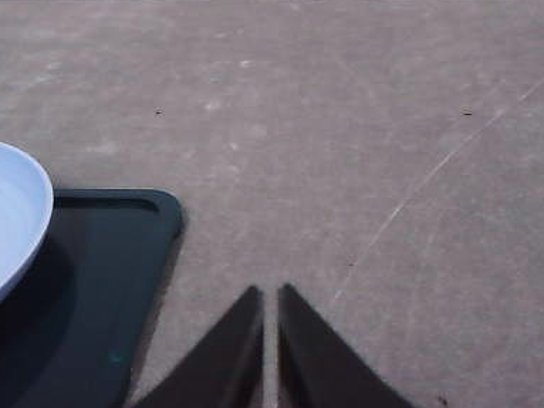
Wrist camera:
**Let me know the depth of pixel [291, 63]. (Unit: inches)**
The camera is 21.6 inches from pixel [291, 63].

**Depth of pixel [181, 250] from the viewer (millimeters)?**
344 millimeters, roughly.

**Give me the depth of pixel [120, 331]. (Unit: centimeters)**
29.1 centimeters from the camera.

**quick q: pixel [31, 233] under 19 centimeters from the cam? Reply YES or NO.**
NO

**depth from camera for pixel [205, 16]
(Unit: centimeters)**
Roughly 65.3 centimeters from the viewpoint.

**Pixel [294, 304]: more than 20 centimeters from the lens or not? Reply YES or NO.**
NO

